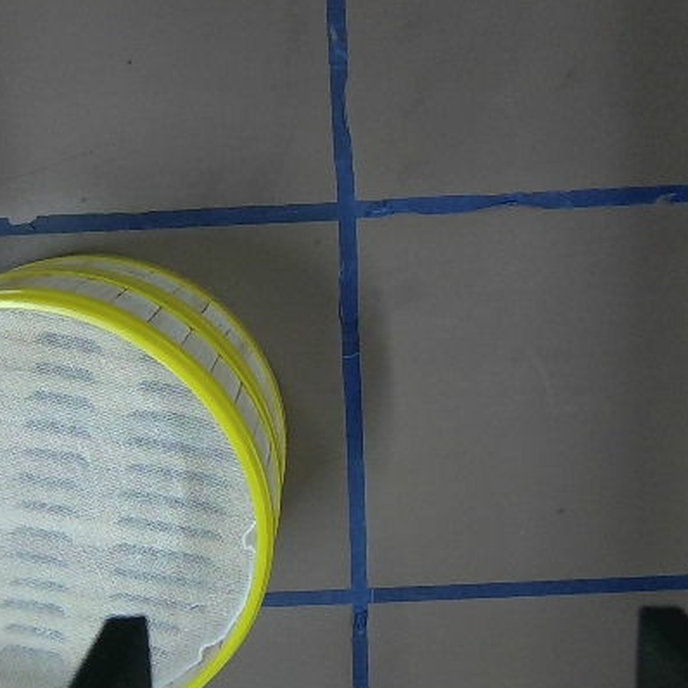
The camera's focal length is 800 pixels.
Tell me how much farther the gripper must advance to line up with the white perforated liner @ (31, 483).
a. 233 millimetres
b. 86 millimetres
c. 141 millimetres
a

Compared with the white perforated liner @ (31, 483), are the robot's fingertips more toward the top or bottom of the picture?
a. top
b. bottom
b

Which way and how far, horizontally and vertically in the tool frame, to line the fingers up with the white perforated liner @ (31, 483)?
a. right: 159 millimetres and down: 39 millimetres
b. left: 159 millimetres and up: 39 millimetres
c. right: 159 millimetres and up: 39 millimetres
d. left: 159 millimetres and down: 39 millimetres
d

